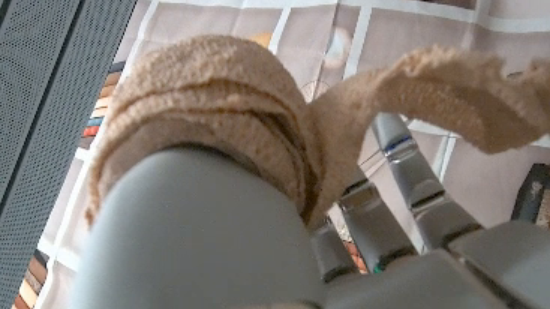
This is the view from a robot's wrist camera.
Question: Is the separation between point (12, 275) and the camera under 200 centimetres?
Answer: yes

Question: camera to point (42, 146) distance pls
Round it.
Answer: 129 centimetres

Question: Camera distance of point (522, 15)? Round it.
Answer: 46 centimetres

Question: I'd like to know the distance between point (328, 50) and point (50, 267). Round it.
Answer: 62 centimetres

